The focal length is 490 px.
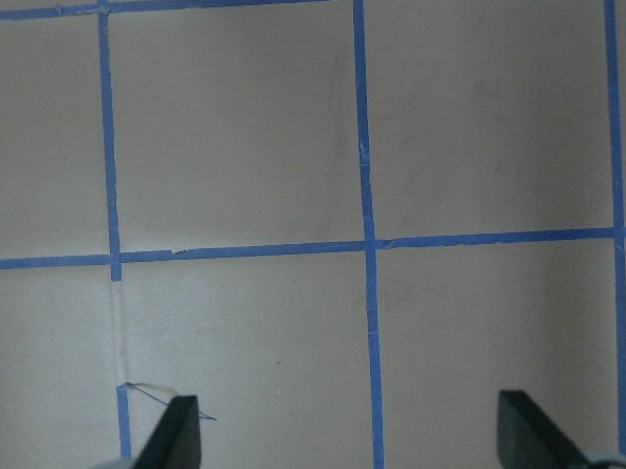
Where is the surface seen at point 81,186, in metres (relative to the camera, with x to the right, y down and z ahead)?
(-0.222, -0.046, 0.471)

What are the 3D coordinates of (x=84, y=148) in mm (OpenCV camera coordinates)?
(-220, -83, 469)

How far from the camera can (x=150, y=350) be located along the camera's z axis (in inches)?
18.85

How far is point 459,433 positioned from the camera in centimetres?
48.3

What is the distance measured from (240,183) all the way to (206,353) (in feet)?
0.553

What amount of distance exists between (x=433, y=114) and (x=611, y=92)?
171mm

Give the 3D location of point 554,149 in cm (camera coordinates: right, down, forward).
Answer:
(23.0, -8.1, 46.9)

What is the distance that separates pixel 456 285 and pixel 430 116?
16.4cm

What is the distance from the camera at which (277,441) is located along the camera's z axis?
0.483 metres

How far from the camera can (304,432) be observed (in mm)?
483

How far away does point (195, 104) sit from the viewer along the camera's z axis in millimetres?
467

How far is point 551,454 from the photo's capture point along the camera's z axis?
0.370ft

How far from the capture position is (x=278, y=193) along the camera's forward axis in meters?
0.471

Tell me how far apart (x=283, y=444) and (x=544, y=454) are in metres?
0.406

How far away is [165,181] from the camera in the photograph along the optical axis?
1.544 feet

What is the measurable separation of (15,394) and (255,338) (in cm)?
24.3

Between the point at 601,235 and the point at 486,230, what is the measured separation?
10.9 centimetres

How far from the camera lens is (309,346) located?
479 millimetres
